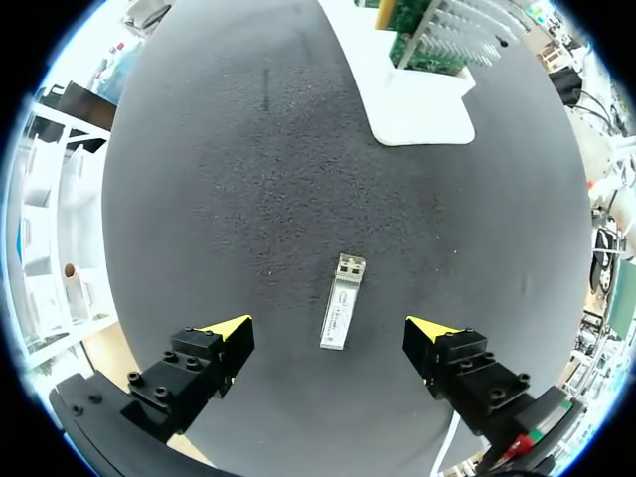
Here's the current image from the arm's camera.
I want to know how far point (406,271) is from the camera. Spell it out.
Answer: one hundred eighteen millimetres
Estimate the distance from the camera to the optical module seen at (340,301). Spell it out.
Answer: one hundred eleven millimetres
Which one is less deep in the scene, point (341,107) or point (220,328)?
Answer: point (220,328)
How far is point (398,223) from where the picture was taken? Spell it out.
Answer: one hundred seventeen millimetres
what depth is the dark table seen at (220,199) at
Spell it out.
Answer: one hundred twelve millimetres
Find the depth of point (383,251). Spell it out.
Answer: one hundred seventeen millimetres
